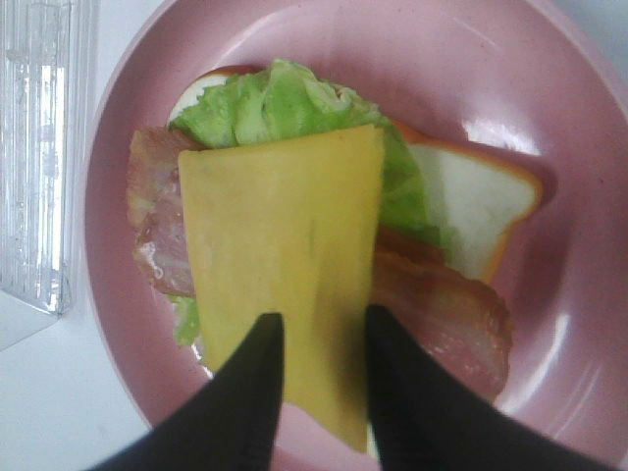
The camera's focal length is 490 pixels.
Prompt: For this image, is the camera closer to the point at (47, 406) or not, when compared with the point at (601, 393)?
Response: no

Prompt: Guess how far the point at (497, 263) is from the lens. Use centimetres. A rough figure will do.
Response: 14

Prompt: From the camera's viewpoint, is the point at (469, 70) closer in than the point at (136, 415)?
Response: yes

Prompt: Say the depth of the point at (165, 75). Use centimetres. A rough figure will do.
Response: 19

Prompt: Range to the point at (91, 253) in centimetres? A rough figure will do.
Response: 21

